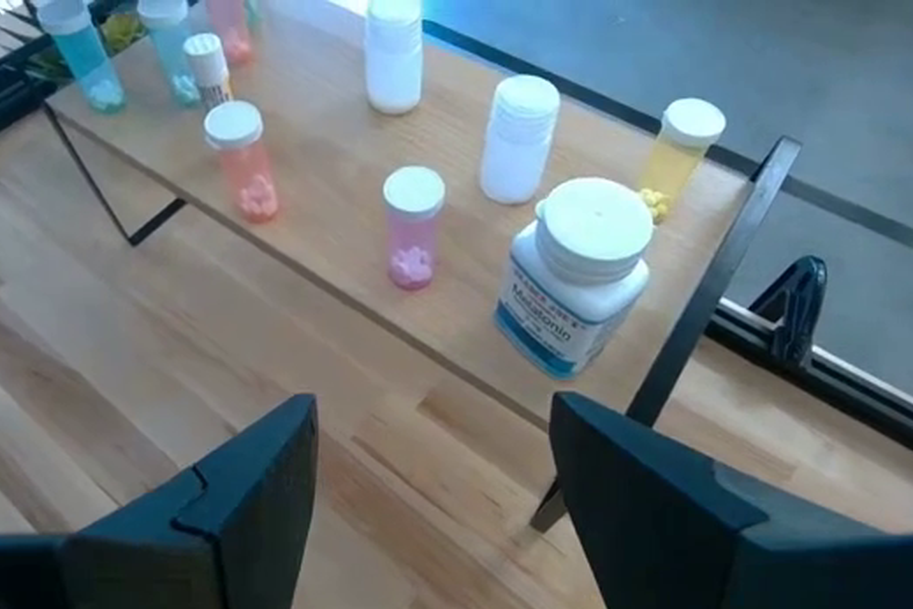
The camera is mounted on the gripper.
Query: Which object has the smaller distance to the gripper's fingertips, the plain white bottle @ (391, 43) or the pink bottle @ (416, 185)?
(a) the plain white bottle
(b) the pink bottle
Result: (b)
Query: which way does the pink bottle @ (416, 185) need to move to get to the yellow bottle @ (692, 125)? left or right?
(a) left
(b) right
Result: (b)
Query: Advancing 30 cm: do the gripper fingertips pass the yellow bottle @ (692, 125)?
(a) Yes
(b) No
Result: (a)
